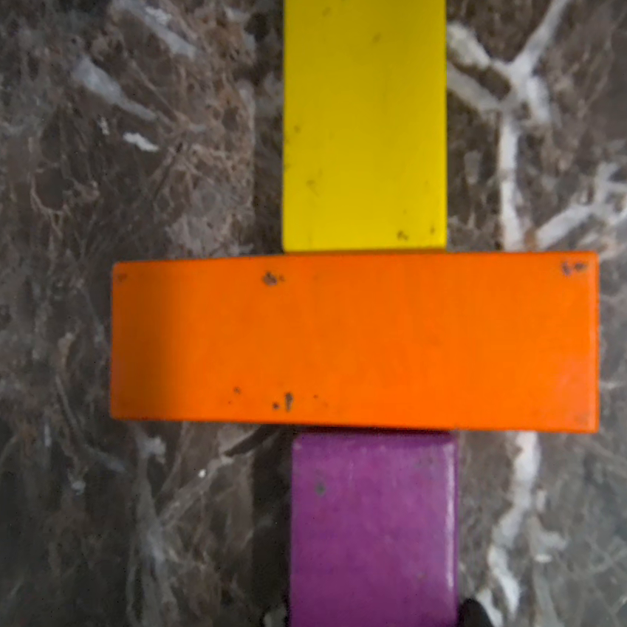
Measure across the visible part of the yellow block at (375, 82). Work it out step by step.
Real span ≈ 3.0 cm
Endpoints: (283, 82), (446, 83)
Span in pixels = √((446 − 283)² + (83 − 82)²) = 163 px
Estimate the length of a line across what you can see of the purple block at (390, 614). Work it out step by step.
Real span ≈ 2.9 cm
Endpoints: (288, 614), (457, 615)
Span in pixels = √((457 − 288)² + (615 − 614)²) = 169 px
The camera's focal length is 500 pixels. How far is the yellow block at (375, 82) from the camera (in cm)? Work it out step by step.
Distance = focal length × real span / span in pixels = 500 × 3.0 / 163 = 9.2 cm
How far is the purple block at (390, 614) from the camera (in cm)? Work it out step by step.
Distance = focal length × real span / span in pixels = 500 × 2.9 / 169 = 8.6 cm
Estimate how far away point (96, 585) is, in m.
0.11
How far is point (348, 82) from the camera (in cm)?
9.0
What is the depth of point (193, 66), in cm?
11.0
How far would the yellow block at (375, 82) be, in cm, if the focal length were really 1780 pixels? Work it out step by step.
Distance = focal length × real span / span in pixels = 1780 × 3.0 / 163 = 32.8 cm
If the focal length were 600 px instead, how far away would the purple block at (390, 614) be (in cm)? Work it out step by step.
Distance = focal length × real span / span in pixels = 600 × 2.9 / 169 = 10.3 cm
